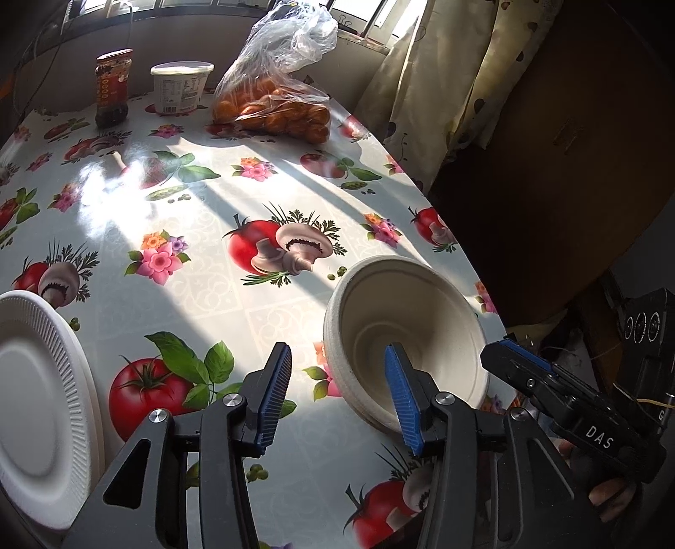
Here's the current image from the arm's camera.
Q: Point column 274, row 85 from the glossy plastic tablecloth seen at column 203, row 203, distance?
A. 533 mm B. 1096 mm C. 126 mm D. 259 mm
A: D. 259 mm
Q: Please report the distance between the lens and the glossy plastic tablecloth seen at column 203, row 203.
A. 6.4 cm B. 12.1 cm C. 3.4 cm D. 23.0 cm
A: D. 23.0 cm
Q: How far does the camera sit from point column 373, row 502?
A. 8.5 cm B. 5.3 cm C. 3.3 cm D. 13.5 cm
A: D. 13.5 cm
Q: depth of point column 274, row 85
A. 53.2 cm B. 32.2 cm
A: B. 32.2 cm
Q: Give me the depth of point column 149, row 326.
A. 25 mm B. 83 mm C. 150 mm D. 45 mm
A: C. 150 mm
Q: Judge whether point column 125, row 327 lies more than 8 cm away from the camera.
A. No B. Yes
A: B. Yes
